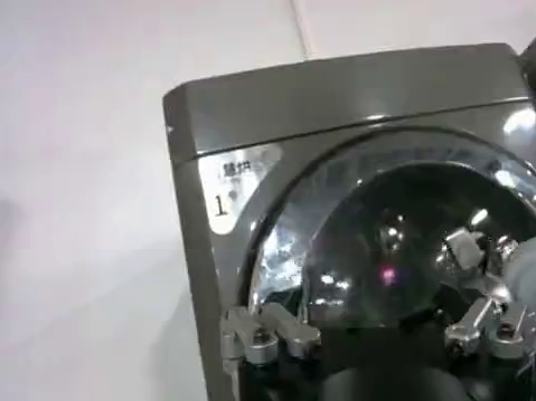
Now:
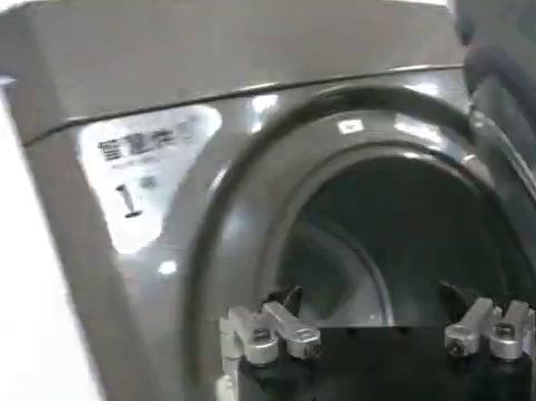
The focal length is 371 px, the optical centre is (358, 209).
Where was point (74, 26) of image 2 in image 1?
[209, 96]
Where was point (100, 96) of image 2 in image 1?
[215, 139]
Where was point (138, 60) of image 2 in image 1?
[239, 115]
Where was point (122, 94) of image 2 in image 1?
[227, 137]
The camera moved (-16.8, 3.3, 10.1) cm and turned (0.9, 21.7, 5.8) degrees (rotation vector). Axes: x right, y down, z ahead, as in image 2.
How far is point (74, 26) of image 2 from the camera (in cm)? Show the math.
Same point in image 1: (209, 96)
Lens distortion: small
Without the rotation = (209, 96) rotated by (-0.9, -21.7, -5.8) degrees = (-9, 99)
Shift in x = -9 − 74 = -83 px
Pixels from centre = -9 − 358 = -367 px
Depth = (focal length × move right − pixels from centre × move ahead) ÷ shift = (371 × (-16.8) − (-367) × 10.1) ÷ (-83) = (-6232.8 − (-3706.7)) ÷ (-83) = -2526.1 ÷ (-83) = 30.4 cm
